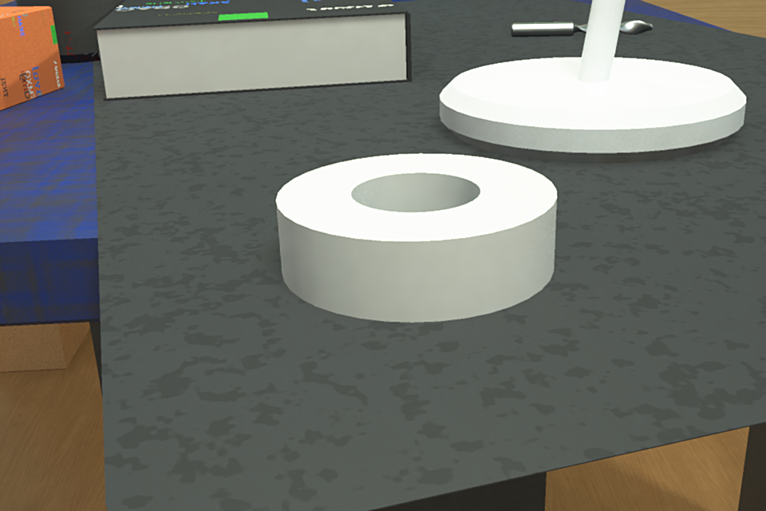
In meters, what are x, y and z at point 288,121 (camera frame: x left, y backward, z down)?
(0.040, -0.376, -0.056)

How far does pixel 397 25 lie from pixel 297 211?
0.253 m

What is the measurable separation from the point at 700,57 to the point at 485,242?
0.345 m

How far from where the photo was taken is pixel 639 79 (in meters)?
0.343

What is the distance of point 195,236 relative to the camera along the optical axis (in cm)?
25.0

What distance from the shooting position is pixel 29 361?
190.0 cm

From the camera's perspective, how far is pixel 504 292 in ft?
0.652

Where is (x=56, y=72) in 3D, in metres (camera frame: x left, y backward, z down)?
(0.167, -0.456, -0.094)

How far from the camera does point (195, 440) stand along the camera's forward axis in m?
0.155

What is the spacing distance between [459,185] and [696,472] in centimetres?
142.3

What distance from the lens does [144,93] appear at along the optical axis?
0.432 m

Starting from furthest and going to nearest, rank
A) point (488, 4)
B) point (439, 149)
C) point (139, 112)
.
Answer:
point (488, 4) → point (139, 112) → point (439, 149)

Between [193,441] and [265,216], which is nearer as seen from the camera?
[193,441]

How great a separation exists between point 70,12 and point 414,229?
40.0 centimetres

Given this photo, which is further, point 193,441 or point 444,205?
point 444,205

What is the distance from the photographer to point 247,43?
431 mm

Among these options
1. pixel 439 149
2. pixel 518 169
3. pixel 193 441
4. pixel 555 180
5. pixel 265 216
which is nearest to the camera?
pixel 193 441

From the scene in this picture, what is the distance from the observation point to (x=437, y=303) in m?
0.194

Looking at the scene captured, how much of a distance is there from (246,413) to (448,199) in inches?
3.69

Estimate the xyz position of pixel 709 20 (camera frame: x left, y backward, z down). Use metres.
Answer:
(-0.961, -2.628, -0.691)

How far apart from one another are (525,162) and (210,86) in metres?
0.192

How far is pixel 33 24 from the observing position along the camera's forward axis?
1.431 feet
